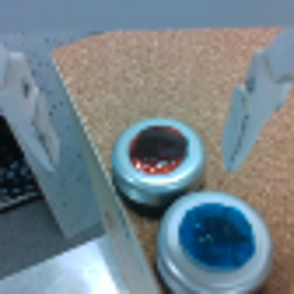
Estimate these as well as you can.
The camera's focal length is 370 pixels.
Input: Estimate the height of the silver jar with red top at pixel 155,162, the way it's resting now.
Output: Approx. 1.7 inches.
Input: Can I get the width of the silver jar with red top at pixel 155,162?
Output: Approx. 2.5 inches.
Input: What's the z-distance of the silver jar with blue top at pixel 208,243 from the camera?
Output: Approx. 8.1 inches.
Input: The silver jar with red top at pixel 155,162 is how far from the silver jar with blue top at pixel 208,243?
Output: Approx. 2.7 inches.
